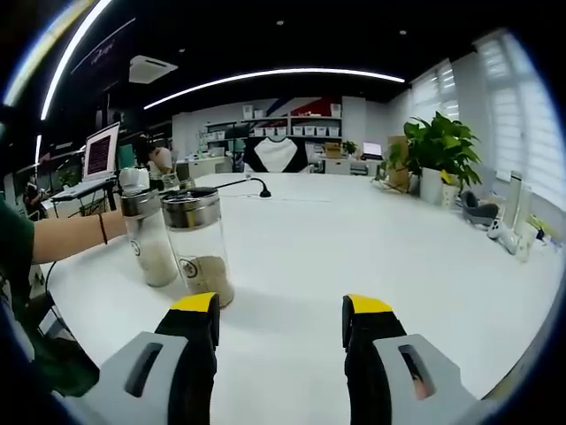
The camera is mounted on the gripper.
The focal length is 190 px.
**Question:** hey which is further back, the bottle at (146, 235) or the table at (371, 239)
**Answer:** table

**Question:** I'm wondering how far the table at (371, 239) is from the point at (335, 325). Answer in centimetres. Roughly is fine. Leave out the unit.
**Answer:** 21

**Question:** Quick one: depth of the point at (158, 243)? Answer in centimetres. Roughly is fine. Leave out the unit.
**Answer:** 19

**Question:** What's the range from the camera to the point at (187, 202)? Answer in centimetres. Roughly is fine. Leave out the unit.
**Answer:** 13

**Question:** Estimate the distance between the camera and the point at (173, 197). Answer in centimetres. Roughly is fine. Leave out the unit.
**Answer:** 14

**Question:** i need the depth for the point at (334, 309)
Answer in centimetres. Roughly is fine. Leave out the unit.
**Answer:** 17

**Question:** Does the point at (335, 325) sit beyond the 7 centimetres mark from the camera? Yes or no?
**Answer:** Yes

